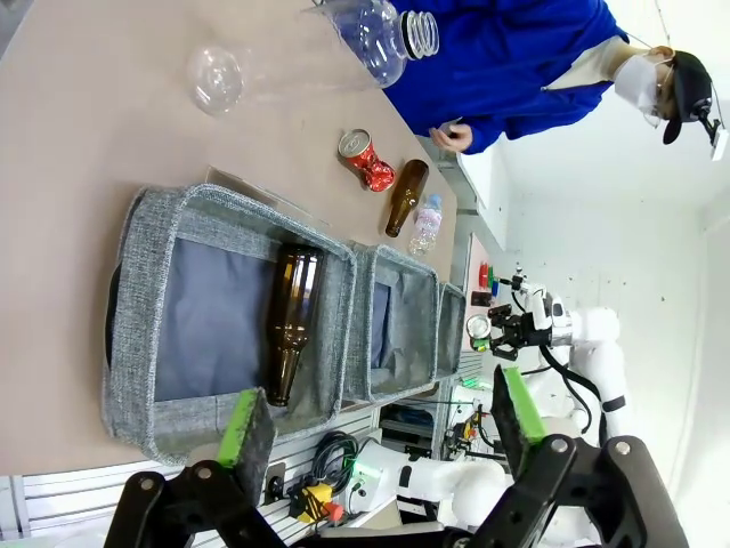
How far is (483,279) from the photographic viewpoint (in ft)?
8.000

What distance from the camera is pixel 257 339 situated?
1.542 ft

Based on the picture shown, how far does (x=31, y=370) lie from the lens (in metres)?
0.232

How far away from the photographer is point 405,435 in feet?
7.446

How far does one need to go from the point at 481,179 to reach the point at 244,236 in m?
1.522

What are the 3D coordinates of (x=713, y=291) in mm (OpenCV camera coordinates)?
(2619, 86, 2319)

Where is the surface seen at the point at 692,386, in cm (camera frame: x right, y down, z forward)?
(261.1, 84.6, 247.8)

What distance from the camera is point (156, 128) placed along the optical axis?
1.060 feet

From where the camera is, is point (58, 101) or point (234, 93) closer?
point (58, 101)

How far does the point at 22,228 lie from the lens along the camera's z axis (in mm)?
222

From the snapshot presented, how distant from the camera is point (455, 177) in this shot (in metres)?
1.588

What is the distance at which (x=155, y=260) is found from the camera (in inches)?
10.62

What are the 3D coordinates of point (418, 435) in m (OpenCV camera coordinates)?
(0.299, 0.879, 2.222)

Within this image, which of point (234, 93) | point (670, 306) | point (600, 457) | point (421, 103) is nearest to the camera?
point (600, 457)

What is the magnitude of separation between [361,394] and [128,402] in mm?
312

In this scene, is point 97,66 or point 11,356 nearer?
point 11,356

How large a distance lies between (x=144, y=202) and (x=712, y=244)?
352.5 cm

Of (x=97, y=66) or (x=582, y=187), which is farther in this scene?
(x=582, y=187)

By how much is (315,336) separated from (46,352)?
0.328 meters

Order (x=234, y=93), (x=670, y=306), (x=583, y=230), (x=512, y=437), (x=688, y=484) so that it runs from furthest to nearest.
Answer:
1. (x=583, y=230)
2. (x=670, y=306)
3. (x=688, y=484)
4. (x=234, y=93)
5. (x=512, y=437)

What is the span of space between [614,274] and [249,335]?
3.341 m

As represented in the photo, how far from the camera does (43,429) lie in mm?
238

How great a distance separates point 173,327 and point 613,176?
3181mm
